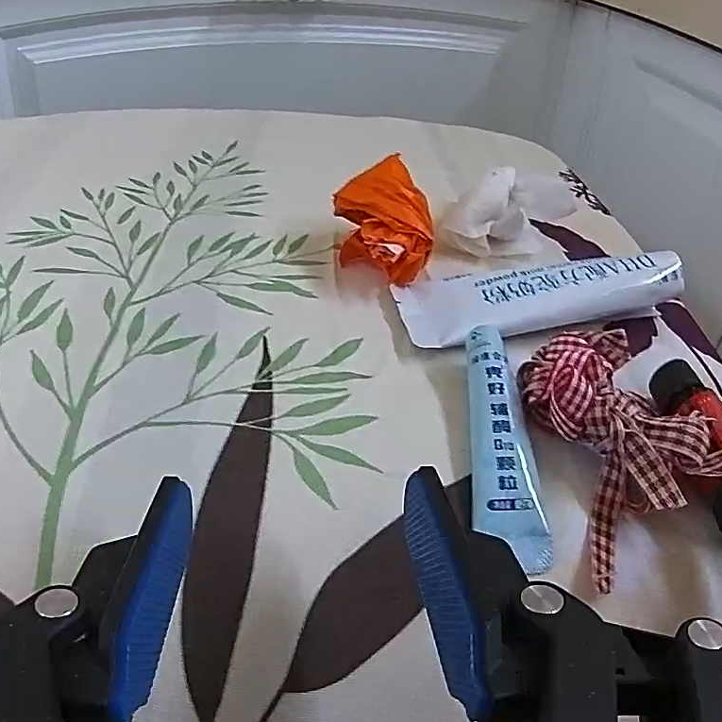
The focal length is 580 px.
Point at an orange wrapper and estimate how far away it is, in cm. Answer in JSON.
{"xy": [380, 200], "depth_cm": 23.5}
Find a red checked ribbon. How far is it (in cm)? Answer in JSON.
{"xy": [569, 396], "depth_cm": 17.3}
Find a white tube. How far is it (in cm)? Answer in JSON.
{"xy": [532, 298], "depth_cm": 21.3}
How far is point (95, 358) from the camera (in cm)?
20.1
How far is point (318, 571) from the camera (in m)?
0.143
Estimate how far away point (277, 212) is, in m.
0.294
